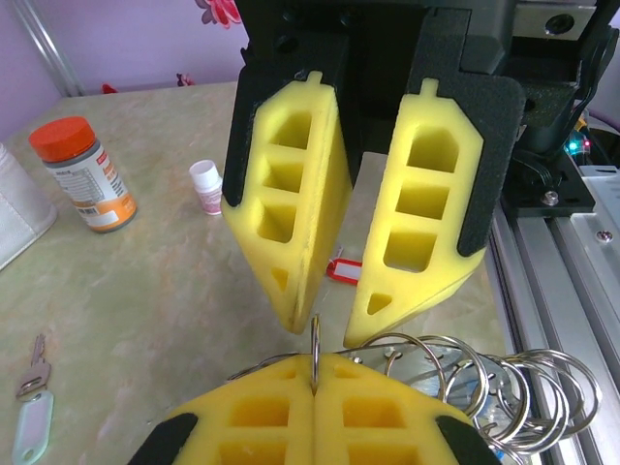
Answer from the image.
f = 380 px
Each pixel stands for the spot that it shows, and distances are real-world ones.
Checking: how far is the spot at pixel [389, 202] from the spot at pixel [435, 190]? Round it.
1 cm

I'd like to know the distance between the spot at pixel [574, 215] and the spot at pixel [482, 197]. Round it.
30 cm

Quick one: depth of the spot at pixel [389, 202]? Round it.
9 cm

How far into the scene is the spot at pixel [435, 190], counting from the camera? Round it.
9 cm

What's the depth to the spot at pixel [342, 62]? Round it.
10 cm

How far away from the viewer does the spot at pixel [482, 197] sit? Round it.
8 cm

